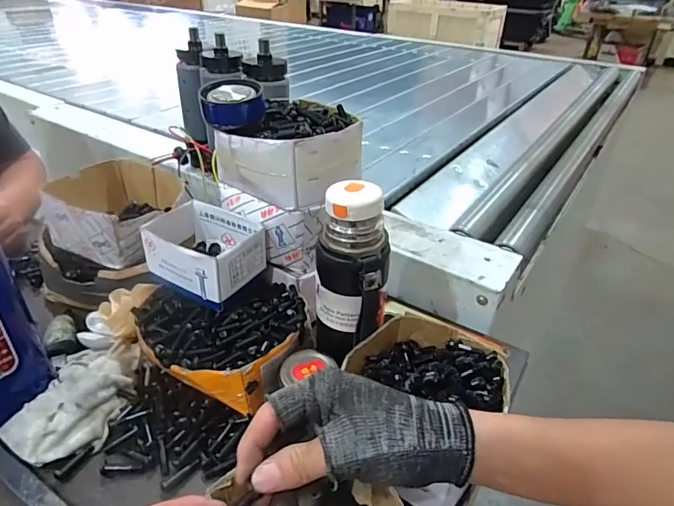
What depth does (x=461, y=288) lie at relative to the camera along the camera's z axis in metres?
0.605

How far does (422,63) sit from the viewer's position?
1.830 m

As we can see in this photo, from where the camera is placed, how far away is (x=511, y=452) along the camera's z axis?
0.290 m

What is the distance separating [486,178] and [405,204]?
23.1 cm

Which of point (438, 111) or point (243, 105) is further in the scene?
point (438, 111)

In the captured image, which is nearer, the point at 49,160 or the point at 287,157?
the point at 287,157

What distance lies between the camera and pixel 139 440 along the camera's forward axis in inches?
17.57

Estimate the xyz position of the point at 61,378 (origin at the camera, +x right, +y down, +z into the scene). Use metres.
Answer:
(-0.291, 0.132, 0.474)

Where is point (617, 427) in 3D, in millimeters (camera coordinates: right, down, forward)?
(180, 111, 293)

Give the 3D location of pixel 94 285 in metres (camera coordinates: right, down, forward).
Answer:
(-0.304, 0.040, 0.562)

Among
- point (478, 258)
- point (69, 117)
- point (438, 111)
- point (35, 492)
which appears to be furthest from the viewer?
point (438, 111)

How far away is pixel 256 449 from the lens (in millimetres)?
289

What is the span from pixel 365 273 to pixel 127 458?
0.955 ft

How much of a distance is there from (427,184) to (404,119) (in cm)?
37.7

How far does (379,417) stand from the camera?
27.9 cm

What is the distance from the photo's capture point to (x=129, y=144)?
3.186 ft

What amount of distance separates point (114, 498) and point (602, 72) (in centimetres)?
209.7

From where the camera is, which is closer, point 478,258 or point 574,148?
point 478,258

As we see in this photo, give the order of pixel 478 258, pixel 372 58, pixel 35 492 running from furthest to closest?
pixel 372 58
pixel 478 258
pixel 35 492

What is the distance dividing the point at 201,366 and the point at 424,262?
317 millimetres

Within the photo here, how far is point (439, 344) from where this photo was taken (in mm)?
504

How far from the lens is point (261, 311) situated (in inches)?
19.74

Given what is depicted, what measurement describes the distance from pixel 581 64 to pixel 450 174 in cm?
140.5
